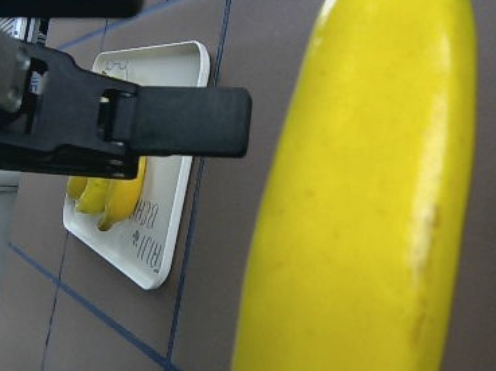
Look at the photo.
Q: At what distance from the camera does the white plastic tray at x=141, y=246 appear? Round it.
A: 0.70m.
